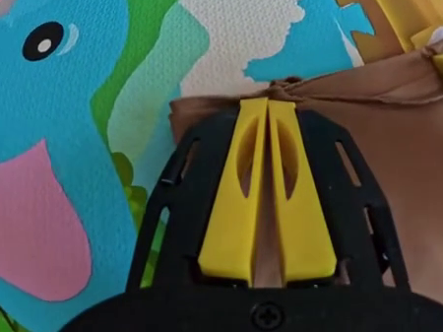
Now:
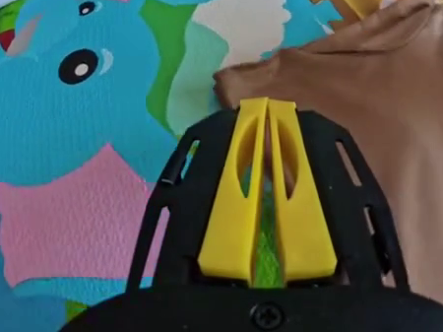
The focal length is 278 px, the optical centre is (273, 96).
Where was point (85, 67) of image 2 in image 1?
[48, 43]
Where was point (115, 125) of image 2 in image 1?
[56, 119]
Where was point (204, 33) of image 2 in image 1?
[186, 21]
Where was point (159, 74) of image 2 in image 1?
[118, 66]
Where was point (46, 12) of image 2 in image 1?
out of view
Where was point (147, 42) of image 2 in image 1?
[118, 24]
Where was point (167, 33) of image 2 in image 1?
[144, 15]
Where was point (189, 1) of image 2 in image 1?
out of view
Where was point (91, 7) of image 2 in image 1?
out of view
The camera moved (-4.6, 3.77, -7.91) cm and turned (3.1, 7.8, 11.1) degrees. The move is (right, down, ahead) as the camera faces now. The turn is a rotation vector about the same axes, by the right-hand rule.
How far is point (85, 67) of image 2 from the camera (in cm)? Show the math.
In image 1: (48, 43)
Lens distortion: too large to triangulate
Depth: about 27.0 cm
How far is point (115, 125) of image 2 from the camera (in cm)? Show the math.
In image 1: (56, 119)
Lens distortion: too large to triangulate
Depth: about 24.1 cm
